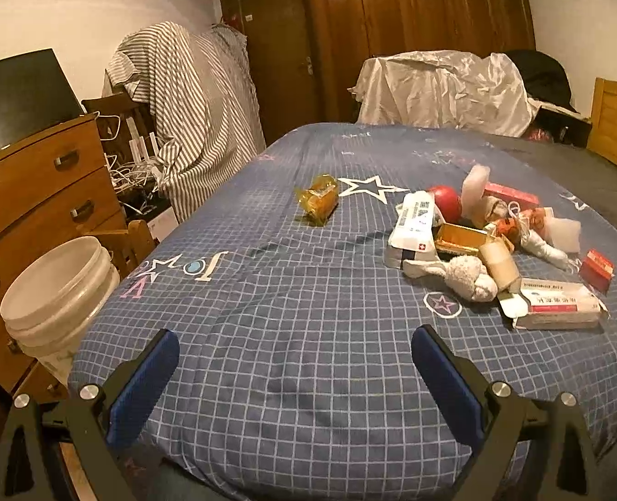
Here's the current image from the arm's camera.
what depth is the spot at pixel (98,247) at roughly 363 millimeters
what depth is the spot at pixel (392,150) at roughly 797 millimeters
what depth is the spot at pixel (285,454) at roughly 153 millimeters
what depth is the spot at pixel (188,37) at roughly 1190 millimeters
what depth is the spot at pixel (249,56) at roughly 2249 millimeters
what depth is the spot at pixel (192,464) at roughly 151 millimeters
